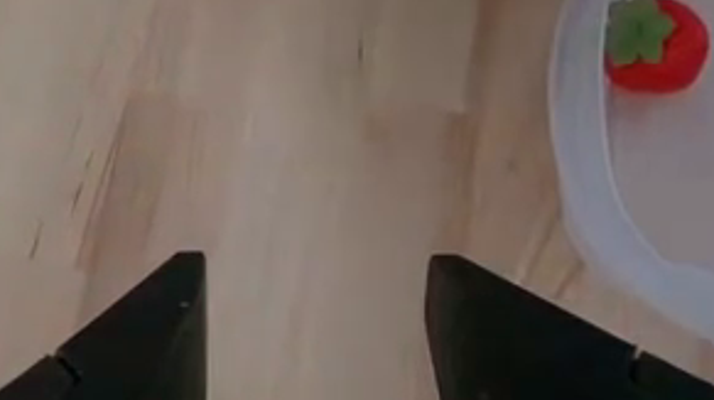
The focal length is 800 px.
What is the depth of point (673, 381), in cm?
6.8
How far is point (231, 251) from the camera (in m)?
0.299
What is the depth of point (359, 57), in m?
0.333
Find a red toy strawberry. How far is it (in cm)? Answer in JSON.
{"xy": [658, 33], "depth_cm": 30.7}
